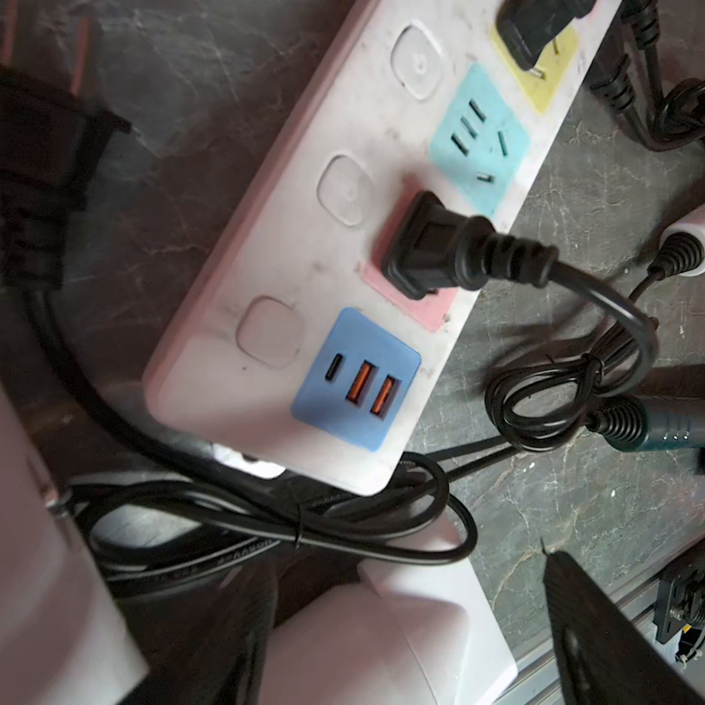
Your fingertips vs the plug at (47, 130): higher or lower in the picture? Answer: Lower.
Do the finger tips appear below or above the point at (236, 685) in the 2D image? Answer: Above.
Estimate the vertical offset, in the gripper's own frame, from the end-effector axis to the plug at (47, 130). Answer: Up: 0.089 metres.
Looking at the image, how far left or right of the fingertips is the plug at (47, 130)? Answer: Left: 0.079 metres.
